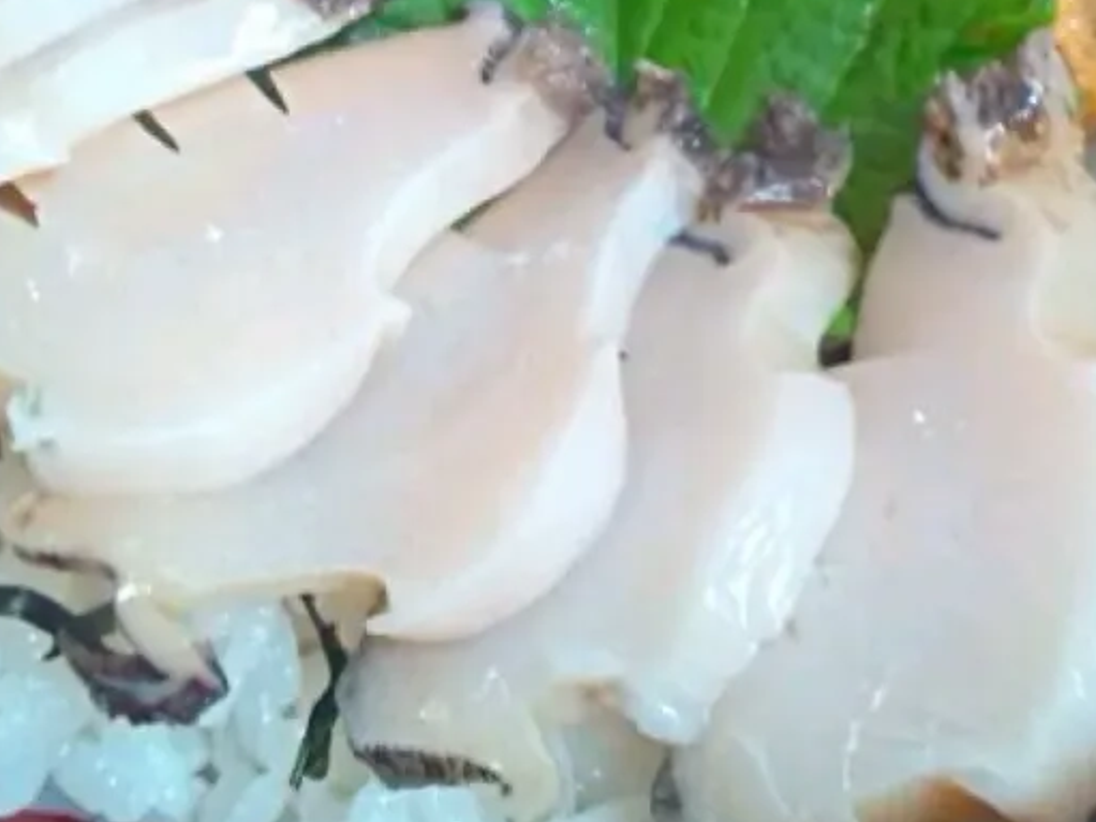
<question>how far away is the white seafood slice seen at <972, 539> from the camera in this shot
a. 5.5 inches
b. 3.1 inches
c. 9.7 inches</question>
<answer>c.</answer>
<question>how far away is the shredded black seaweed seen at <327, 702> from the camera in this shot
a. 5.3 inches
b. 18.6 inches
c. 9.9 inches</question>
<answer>c.</answer>
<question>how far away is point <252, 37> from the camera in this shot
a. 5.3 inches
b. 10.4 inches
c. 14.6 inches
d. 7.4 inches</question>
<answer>b.</answer>
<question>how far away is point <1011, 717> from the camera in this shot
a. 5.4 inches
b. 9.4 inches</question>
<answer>b.</answer>
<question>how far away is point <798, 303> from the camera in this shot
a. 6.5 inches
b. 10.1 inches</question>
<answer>b.</answer>
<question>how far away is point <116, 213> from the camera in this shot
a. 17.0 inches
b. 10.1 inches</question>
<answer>b.</answer>
